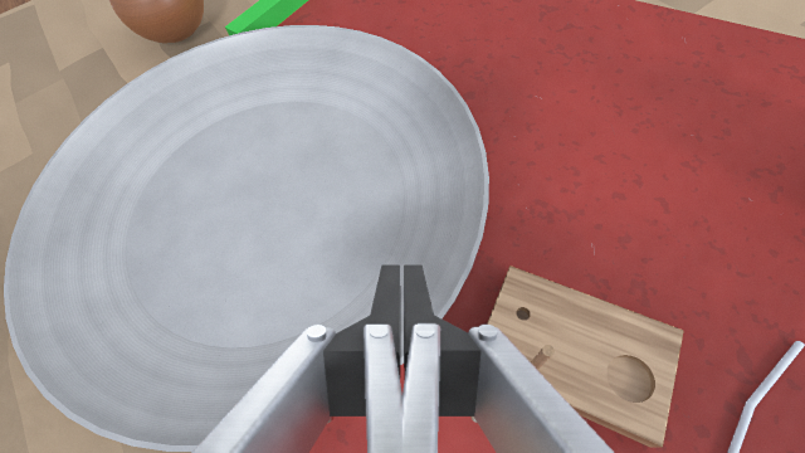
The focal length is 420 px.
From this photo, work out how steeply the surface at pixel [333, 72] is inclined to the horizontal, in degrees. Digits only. 27
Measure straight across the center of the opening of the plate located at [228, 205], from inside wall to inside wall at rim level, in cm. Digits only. 27
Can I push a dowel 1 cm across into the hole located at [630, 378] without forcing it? yes
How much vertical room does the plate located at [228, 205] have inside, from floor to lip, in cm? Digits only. 3
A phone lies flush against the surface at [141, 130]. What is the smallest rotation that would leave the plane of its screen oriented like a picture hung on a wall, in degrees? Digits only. 63
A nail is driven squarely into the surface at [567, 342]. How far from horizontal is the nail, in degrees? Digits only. 90
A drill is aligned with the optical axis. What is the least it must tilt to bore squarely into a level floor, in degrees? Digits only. 29
